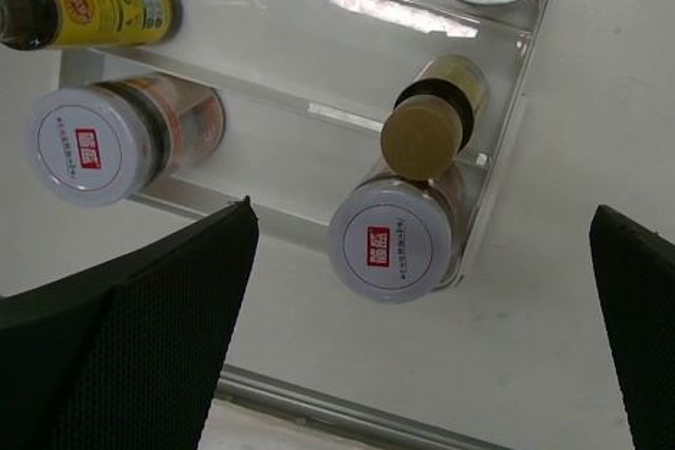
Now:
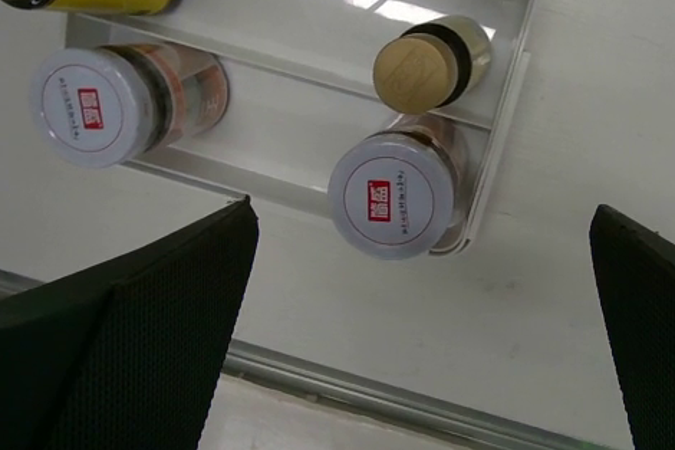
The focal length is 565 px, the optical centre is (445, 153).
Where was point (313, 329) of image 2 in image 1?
[305, 355]
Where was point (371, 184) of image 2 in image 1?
[371, 230]
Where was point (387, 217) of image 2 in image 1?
[385, 263]
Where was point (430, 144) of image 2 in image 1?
[427, 187]
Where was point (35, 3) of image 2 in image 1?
[35, 44]
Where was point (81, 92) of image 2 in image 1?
[78, 132]
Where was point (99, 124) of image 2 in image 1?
[97, 164]
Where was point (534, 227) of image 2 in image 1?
[526, 260]
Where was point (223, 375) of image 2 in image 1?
[213, 399]
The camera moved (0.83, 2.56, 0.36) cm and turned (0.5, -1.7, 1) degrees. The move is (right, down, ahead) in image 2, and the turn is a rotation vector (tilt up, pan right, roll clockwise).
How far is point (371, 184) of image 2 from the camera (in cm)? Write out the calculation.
Match in image 1: (371, 230)
Lens distortion: small
Corrected for the turn = (371, 230) rotated by (-0.5, 1.7, -1) degrees = (389, 236)
Disparity in y = 236 − 184 = 52 px
Pixels from centre = 236 − 153 = 83 px
Depth = (focal length × move down − pixels from centre × move ahead) ÷ disparity = (565 × 2.56 − 83 × 0.36) ÷ 52 = (1446.4 − 29.88) ÷ 52 = 1416.52 ÷ 52 = 27.2 cm
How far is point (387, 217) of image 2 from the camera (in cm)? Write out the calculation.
Match in image 1: (385, 263)
Lens distortion: small
Corrected for the turn = (385, 263) rotated by (-0.5, 1.7, -1) degrees = (404, 269)
Disparity in y = 269 − 217 = 52 px
Pixels from centre = 269 − 153 = 116 px
Depth = (focal length × move down − pixels from centre × move ahead) ÷ disparity = (565 × 2.56 − 116 × 0.36) ÷ 52 = (1446.4 − 41.76) ÷ 52 = 1404.64 ÷ 52 = 27.0 cm
